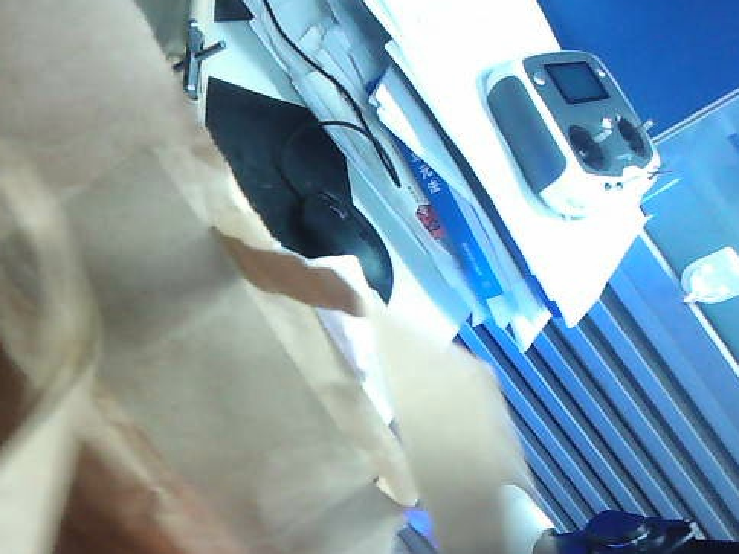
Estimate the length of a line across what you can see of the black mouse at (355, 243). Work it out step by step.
True span ≈ 9.0 cm
Opposite edges: (300, 213), (391, 264)
Span in pixels = √((391 - 300)² + (264 - 213)²) = 104 px
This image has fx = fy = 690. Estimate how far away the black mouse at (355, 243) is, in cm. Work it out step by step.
Depth = focal length · true span / span in pixels = 690 · 9.0 / 104 = 59.7 cm
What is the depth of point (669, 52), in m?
0.734
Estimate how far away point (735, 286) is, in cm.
82.0
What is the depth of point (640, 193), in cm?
64.8
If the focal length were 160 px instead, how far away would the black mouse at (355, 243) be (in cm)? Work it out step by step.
Depth = focal length · true span / span in pixels = 160 · 9.0 / 104 = 13.8 cm
